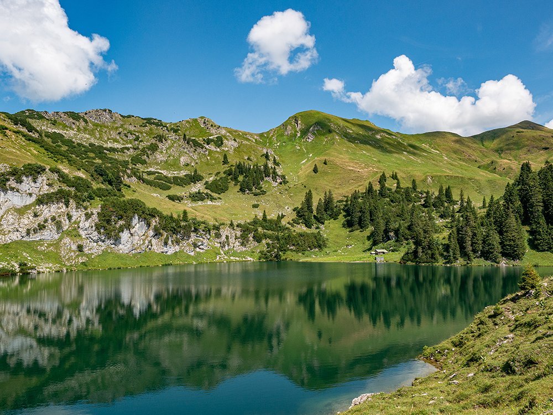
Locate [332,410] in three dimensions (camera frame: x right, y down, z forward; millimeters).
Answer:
(4107, 15020, 23125)

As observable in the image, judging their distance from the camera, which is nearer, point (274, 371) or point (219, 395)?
point (219, 395)

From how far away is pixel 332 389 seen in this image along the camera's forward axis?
87.4 ft

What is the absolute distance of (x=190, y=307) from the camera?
59312mm

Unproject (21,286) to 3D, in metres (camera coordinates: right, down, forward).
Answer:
(-63.33, 19.73, 77.81)

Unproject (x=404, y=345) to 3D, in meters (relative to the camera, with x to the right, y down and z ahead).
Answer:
(15.32, 16.44, 37.44)

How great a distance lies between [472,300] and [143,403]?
60.1m

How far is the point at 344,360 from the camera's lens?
3300 cm

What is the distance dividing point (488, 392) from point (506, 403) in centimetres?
270

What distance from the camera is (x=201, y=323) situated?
48375 millimetres

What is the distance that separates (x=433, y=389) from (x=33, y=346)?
44.4 meters

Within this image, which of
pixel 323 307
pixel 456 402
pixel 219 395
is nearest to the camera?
pixel 456 402

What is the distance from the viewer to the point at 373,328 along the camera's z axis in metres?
44.2

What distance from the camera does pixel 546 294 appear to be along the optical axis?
3108 cm

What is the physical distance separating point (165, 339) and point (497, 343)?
3655 cm

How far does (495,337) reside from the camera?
27266 mm

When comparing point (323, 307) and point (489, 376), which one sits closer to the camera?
point (489, 376)

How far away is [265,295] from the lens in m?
69.4

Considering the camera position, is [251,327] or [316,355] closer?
[316,355]

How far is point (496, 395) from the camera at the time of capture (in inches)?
624

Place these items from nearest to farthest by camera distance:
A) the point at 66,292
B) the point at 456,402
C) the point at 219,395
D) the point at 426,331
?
the point at 456,402 → the point at 219,395 → the point at 426,331 → the point at 66,292

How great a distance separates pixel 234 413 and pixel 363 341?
21.1 m

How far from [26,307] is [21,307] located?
2.08 ft
